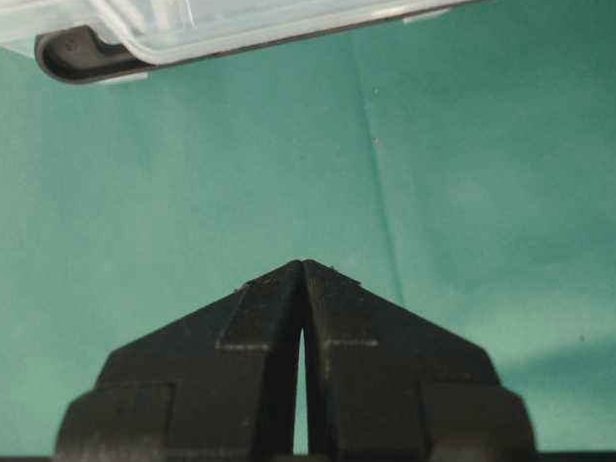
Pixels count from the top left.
**Between the point at (408, 95) and the point at (41, 233), how far is it?
A: 41 centimetres
B: 20 centimetres**
B

**distance camera the point at (408, 95)
A: 67 centimetres
B: 32 centimetres**
B

**Give me the direct distance from the point at (71, 312) to the point at (568, 74).
A: 28 centimetres
B: 17 centimetres**
A

**Estimate the camera's range to the point at (71, 312).
A: 18 centimetres
B: 33 centimetres**
B

**Out of the point at (412, 430) and the point at (375, 232), which is closer in?
A: the point at (375, 232)
B: the point at (412, 430)**
B

**Calculate the distance from the point at (412, 430) to the point at (576, 69).
A: 15 centimetres
B: 30 centimetres**
B

**camera to the point at (41, 233) distance pls
A: 32 centimetres
B: 18 centimetres**
A

